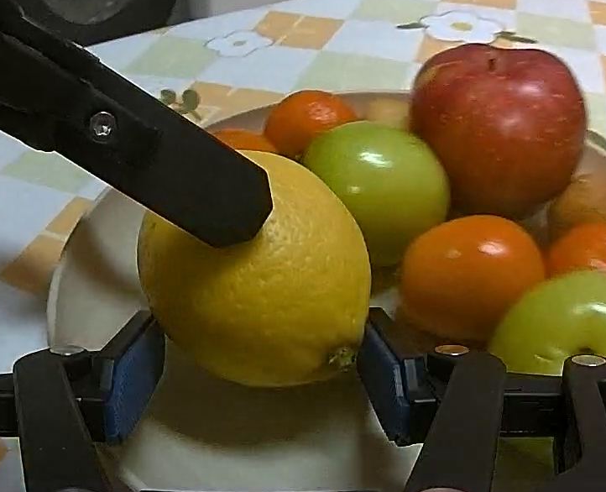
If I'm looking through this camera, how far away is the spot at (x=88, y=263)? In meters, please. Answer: 0.188 m
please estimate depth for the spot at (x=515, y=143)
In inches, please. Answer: 7.1 in
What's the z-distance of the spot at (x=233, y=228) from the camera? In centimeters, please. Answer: 12.0 cm
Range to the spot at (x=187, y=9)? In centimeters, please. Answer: 126.8 cm
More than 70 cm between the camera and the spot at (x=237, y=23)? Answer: no
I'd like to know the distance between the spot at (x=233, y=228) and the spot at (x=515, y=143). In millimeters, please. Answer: 102 mm
